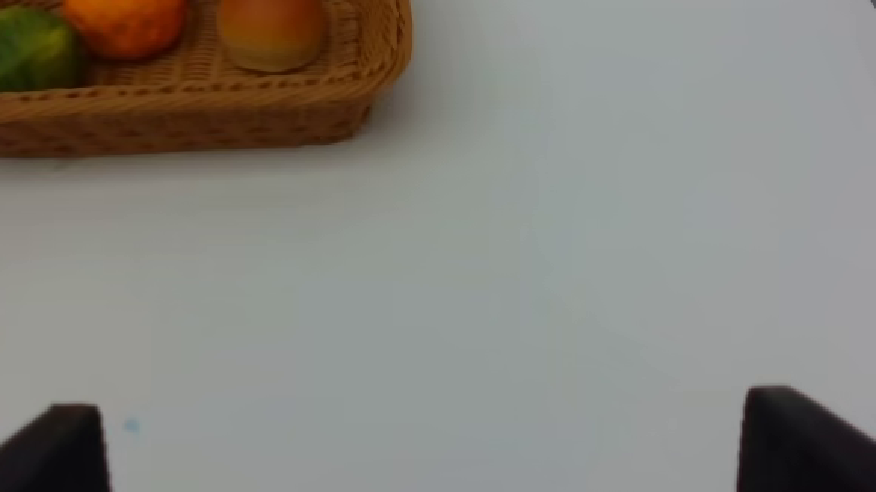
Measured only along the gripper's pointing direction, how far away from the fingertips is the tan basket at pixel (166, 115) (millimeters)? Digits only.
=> 394
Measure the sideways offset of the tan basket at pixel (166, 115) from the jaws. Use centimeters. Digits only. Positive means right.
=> -12.9
